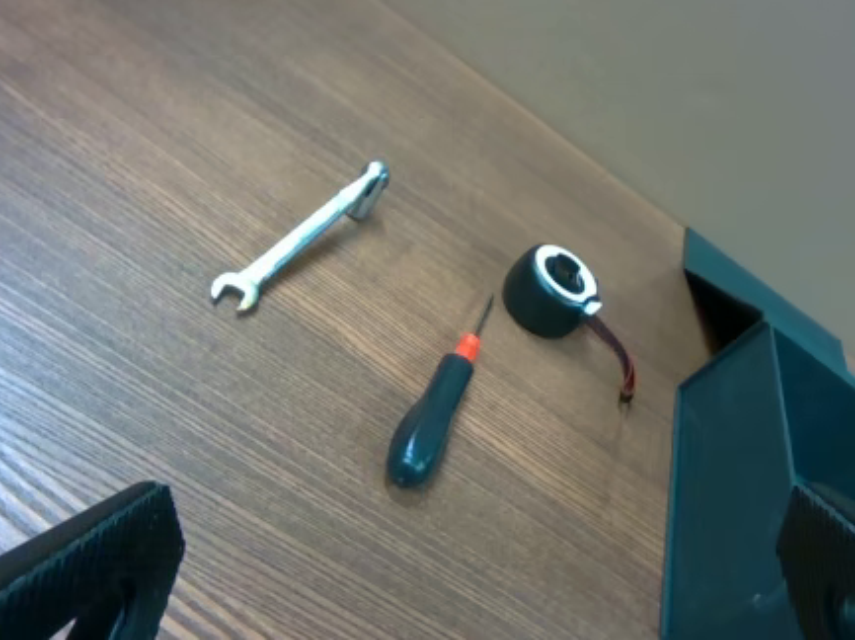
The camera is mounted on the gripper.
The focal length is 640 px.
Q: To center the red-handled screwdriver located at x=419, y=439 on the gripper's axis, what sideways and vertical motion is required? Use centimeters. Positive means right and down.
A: [-2.7, 10.5]
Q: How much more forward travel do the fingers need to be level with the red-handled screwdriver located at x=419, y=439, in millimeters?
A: 144
